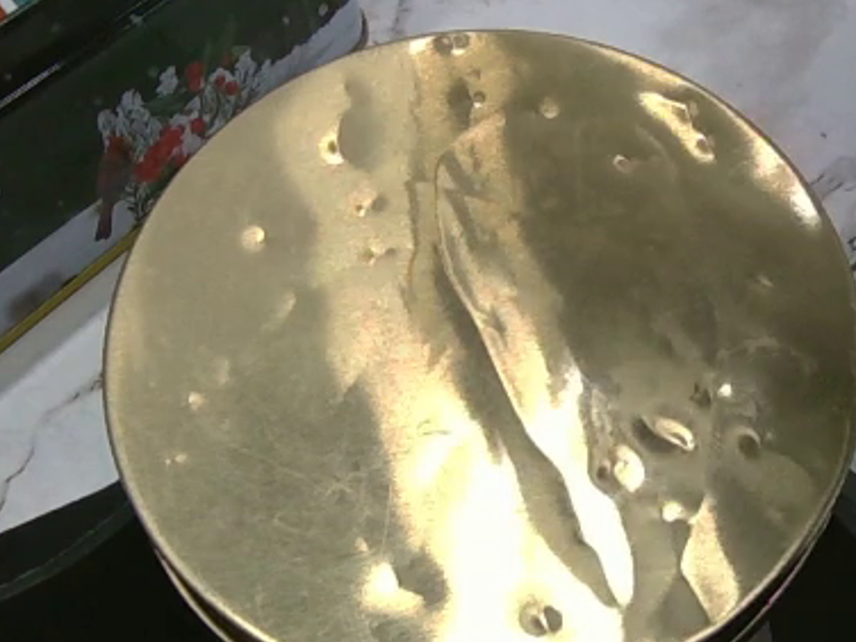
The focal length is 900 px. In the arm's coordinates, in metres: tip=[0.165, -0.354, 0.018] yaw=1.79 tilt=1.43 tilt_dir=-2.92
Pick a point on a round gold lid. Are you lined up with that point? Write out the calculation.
Round gold lid: at (492, 365)
Going straight down, the gripper lands at: (502, 442)
Offset right in the picture ≈ 0.000 m
Offset up in the picture ≈ -0.016 m (measured parallel to the ground, though from here the point appears above the landing spot)
Picture right, in the arm's axes = (cos(yaw), sin(yaw)) = (cos(1.79), sin(1.79)) = (-0.217, 0.976)
Picture up, in the arm's axes = (-sin(yaw), cos(yaw)) = (-0.976, -0.217)
Move = offset right × picture right + offset up × picture up = 0.000 × (-0.217, 0.976) + (-0.016) × (-0.976, -0.217) = (0.016, 0.003) m
Goal = tip + move = (0.165, -0.354) + (0.016, 0.003) = (0.181, -0.351) m
Length of the move = √(0.016² + 0.003²) = 0.016 m
Lined up (within 0.02 m)? 0.016 < 0.02, so yes
